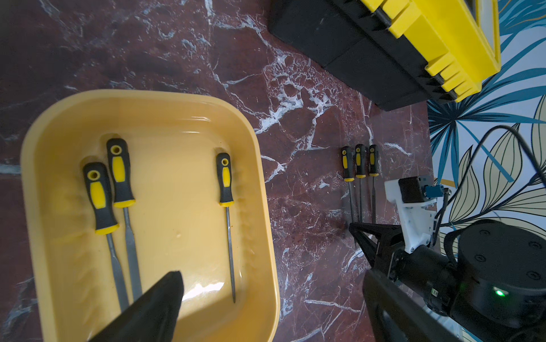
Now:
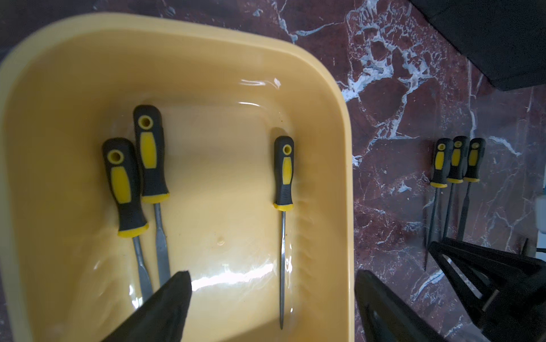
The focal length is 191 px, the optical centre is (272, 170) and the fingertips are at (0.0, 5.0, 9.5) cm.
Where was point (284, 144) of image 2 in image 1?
[222, 158]
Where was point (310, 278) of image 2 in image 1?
[253, 256]
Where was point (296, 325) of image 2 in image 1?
[245, 298]
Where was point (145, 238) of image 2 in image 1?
[117, 235]
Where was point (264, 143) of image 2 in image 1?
[210, 158]
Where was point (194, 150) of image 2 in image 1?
[153, 167]
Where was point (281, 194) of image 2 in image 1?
[223, 194]
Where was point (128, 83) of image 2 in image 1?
[103, 124]
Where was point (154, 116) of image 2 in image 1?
[122, 145]
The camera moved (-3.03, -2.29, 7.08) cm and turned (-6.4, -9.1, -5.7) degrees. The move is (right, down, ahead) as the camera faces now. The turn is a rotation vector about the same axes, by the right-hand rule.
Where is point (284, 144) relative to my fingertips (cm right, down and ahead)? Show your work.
Match in image 1: (222, 158)
Lens distortion: small
Without the rotation = (222, 158) rotated by (6.4, 9.1, 5.7) degrees = (255, 134)
Disparity in x = 255 - 284 = -29 px
Pixels from centre = 255 - 272 = -17 px
Depth = (focal length * move right - pixels from centre * move ahead) / disparity = (191 * (-3.03) - (-17) * 7.08) / (-29) = (-578.73 - (-120.36)) / (-29) = -458.37 / (-29) = 15.8 cm
Right of the camera ~ 1.0 cm
Down from the camera ~ -2.0 cm
From the fingertips = (right, down, depth) - fingertips = (1.0, -2.0, 15.8) - (0.0, 5.0, 9.5) = (1.0, -7.0, 6.3) cm
Between the fingers? no
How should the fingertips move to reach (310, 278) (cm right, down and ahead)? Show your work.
Match in image 1: (253, 256)
Lens distortion: small
Without the rotation = (253, 256) rotated by (6.4, 9.1, 5.7) degrees = (277, 230)
Disparity in y = 230 - 278 = -48 px
Pixels from centre = 230 - 170 = 60 px
Depth = (focal length * move down - pixels from centre * move ahead) / disparity = (191 * (-2.29) - 60 * 7.08) / (-48) = (-437.39 - 424.8) / (-48) = -862.19 / (-48) = 18.0 cm
Right of the camera ~ 3.5 cm
Down from the camera ~ 9.5 cm
From the fingertips = (right, down, depth) - fingertips = (3.5, 9.5, 18.0) - (0.0, 5.0, 9.5) = (3.5, 4.5, 8.5) cm
Between the fingers? no
